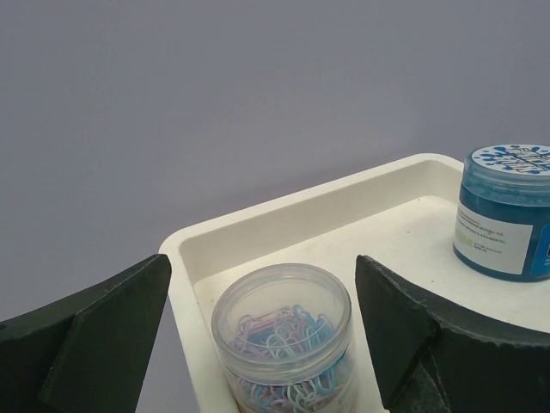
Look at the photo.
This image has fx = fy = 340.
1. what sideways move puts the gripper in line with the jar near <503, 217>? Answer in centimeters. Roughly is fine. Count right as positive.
14
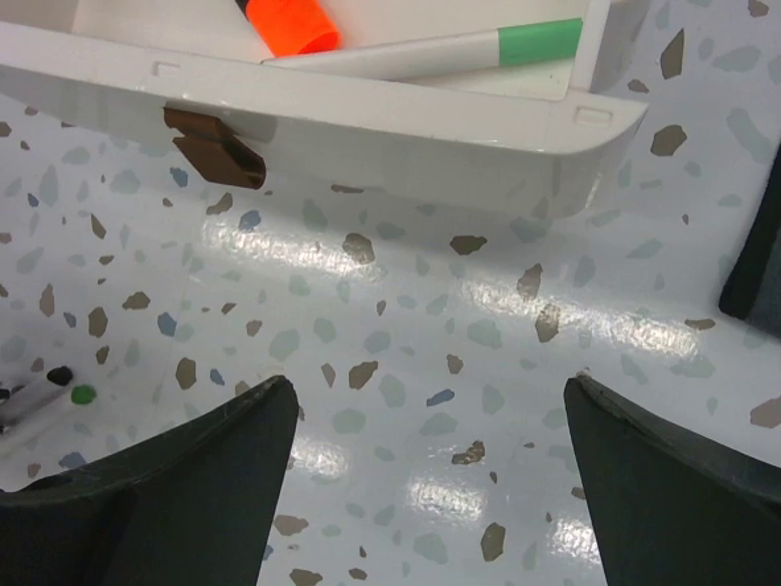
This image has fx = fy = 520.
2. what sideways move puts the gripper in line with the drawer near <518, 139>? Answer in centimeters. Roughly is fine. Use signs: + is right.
2
